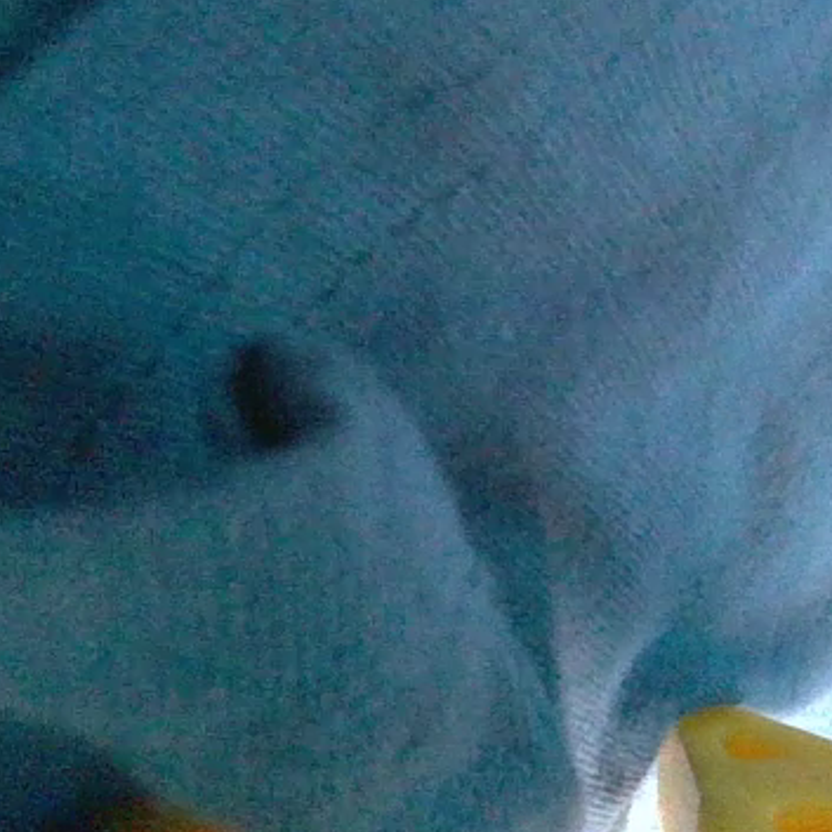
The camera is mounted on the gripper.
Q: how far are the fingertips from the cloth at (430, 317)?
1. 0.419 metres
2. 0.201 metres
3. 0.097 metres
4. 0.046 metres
4
